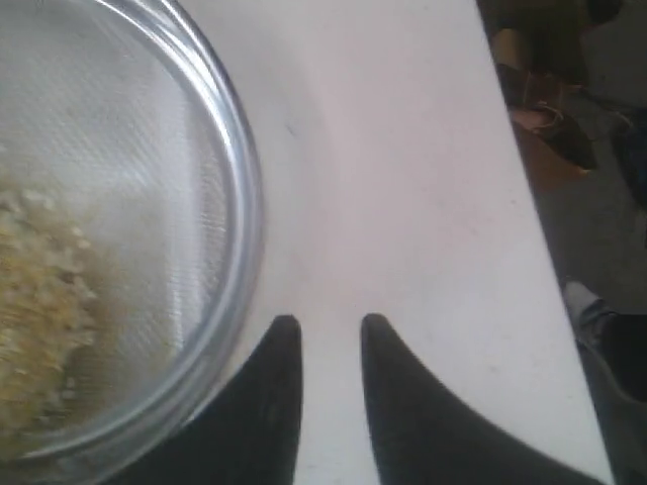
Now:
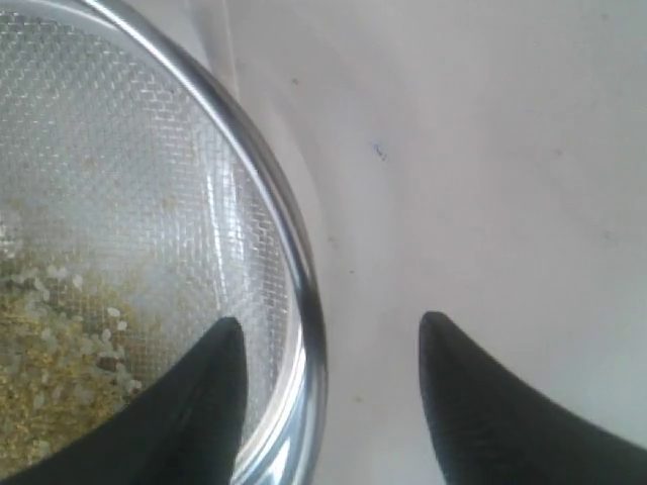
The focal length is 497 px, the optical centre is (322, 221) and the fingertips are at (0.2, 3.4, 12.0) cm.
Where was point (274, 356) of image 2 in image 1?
[212, 282]
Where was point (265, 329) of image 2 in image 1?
[204, 256]
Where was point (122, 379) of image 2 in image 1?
[78, 290]
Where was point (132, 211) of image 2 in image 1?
[99, 154]
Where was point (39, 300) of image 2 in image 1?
[14, 218]
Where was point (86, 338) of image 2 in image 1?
[51, 253]
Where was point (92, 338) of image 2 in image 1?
[56, 253]
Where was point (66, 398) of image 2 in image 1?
[30, 298]
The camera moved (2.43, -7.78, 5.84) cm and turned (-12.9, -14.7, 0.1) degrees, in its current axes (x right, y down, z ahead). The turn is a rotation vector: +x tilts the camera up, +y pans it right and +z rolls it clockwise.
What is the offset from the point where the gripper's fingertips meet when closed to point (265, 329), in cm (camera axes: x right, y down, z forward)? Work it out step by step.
Same point in image 1: (204, 256)
Lens distortion: small
Without the rotation = (204, 256) rotated by (12.9, 14.7, -0.1) degrees = (334, 143)
Parallax in y = 143 - 329 = -186 px
Pixels from centre = 143 - 221 = -78 px
Depth = (focal length × move down - pixels from centre × move ahead) / parallax = (497 × (-7.78) - (-78) × 5.84) / (-186) = (-3866.66 - (-455.52)) / (-186) = -3411.14 / (-186) = 18.3 cm
Right of the camera = (x - centre x) × depth / focal length = (265 - 322) × 18.3 / 497 = -2.1 cm
Down from the camera = (y - centre y) × depth / focal length = (329 - 221) × 18.3 / 497 = 4.0 cm
From the fingertips = (right, down, depth) - fingertips = (-2.1, 4.0, 18.3) - (0.2, 3.4, 12.0) = (-2.3, 0.6, 6.3) cm
Between the fingers? no
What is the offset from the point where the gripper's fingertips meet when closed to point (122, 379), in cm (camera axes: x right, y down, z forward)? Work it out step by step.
Same point in image 1: (78, 290)
Lens distortion: small
Without the rotation = (78, 290) rotated by (12.9, 14.7, -0.1) degrees = (223, 176)
Parallax in y = 176 - 379 = -203 px
Pixels from centre = 176 - 221 = -45 px
Depth = (focal length × move down - pixels from centre × move ahead) / parallax = (497 × (-7.78) - (-45) × 5.84) / (-203) = (-3866.66 - (-262.8)) / (-203) = -3603.86 / (-203) = 17.8 cm
Right of the camera = (x - centre x) × depth / focal length = (122 - 322) × 17.8 / 497 = -7.2 cm
Down from the camera = (y - centre y) × depth / focal length = (379 - 221) × 17.8 / 497 = 5.7 cm
From the fingertips = (right, down, depth) - fingertips = (-7.2, 5.7, 17.8) - (0.2, 3.4, 12.0) = (-7.4, 2.3, 5.8) cm
Between the fingers? no
